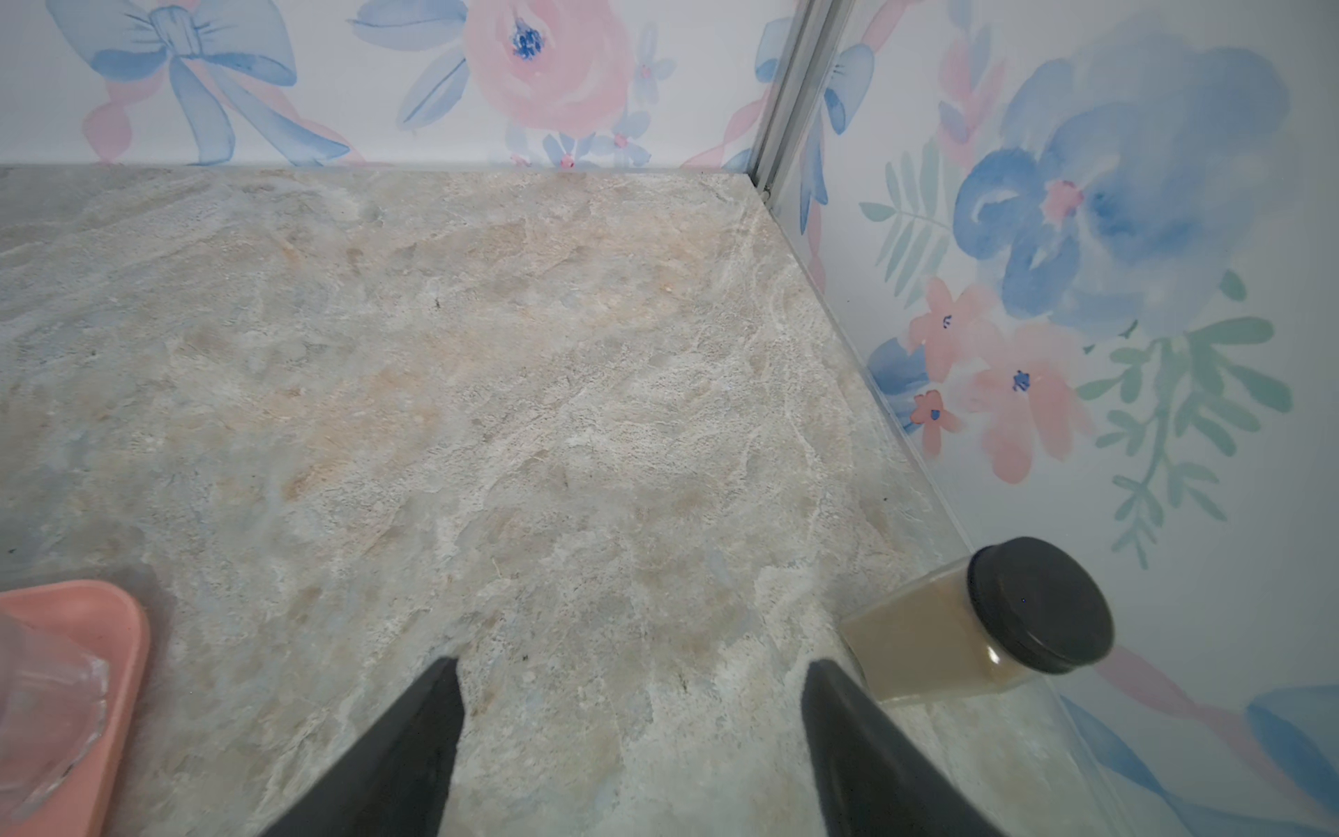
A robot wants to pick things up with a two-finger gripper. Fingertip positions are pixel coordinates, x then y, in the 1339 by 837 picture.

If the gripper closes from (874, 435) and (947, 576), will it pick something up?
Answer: No

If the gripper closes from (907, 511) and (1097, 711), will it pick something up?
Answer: Yes

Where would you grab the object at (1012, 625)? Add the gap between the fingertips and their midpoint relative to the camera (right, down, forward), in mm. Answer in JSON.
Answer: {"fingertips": [[941, 538], [1046, 718]], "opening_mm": 66, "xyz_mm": [144, 77, 190]}

